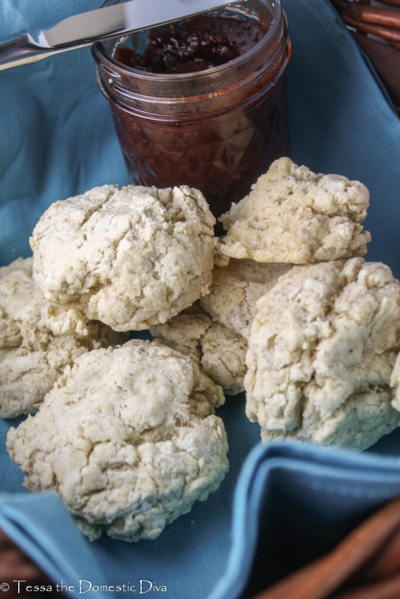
distance camera the dark red jam located at (201, 102)
Answer:
32.2 cm
How far is it from the spot at pixel (344, 92) over to the biscuit located at (126, 440)?
Answer:
17.6 cm
Depth reading at the biscuit located at (126, 440)?
Answer:
28.3 cm
